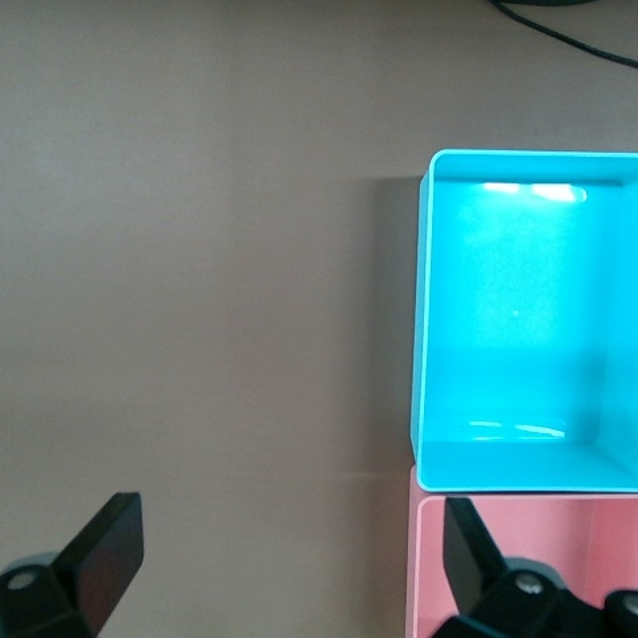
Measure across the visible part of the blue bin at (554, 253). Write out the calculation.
True size ≈ 32.3 cm
Opposite edges: (547, 490), (559, 153)
Size in the image = √((559 − 547)² + (490 − 153)²) = 337 px
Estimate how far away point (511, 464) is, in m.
0.55
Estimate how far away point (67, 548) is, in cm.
11.9
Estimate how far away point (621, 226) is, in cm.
55.8
